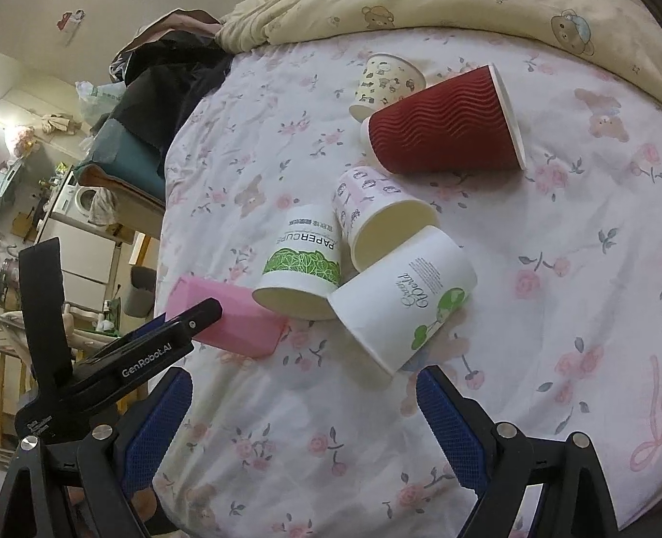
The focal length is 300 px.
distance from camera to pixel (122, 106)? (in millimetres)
545 mm from the camera.
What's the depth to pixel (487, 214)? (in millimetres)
208 mm.
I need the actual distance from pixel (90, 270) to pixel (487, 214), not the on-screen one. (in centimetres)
Around 282.8 cm, point to point.
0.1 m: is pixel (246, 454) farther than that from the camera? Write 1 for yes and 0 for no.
1
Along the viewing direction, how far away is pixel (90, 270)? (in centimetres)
Pixel (90, 270) sits about 197.5 cm away.
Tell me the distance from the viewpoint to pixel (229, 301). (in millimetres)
Looks like 230 mm.
